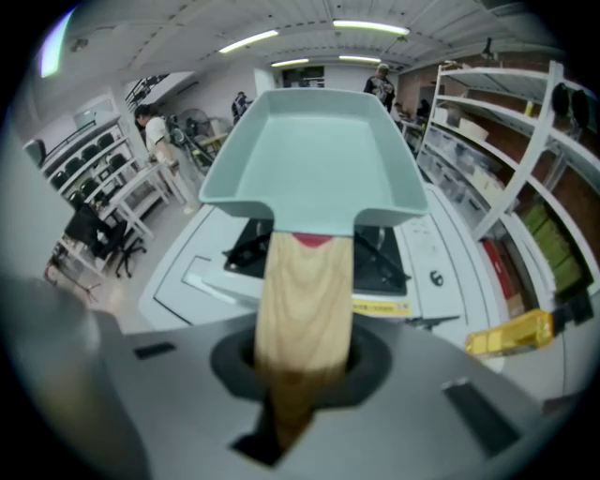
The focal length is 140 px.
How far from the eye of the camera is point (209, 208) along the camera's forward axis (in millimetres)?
385

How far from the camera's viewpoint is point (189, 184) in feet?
4.812

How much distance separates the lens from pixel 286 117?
0.500 feet

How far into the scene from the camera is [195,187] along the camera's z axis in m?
1.545

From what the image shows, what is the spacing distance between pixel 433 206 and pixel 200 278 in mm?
633

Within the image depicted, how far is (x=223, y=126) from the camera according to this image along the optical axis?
4055 millimetres

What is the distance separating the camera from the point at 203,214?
0.369 meters

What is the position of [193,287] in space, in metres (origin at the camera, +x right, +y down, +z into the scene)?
(-0.213, 0.101, 0.223)

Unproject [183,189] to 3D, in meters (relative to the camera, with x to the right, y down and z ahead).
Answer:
(-1.595, -0.604, 1.480)

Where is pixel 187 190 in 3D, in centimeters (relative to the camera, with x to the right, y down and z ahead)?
(-152.4, -58.8, 150.0)

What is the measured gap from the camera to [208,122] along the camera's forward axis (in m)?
3.563

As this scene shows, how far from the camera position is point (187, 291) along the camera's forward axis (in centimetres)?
21.7

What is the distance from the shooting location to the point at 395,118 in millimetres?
2597
